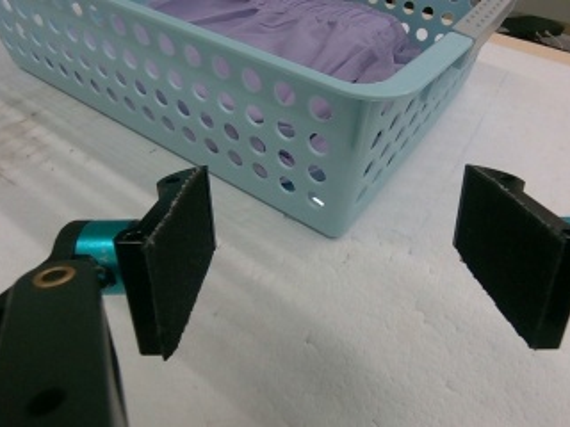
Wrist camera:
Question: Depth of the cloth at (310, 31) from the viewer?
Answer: 11.2 in

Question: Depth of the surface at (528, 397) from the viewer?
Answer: 5.2 in

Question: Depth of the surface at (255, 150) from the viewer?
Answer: 6.7 in

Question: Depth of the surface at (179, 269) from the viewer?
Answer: 3.4 in

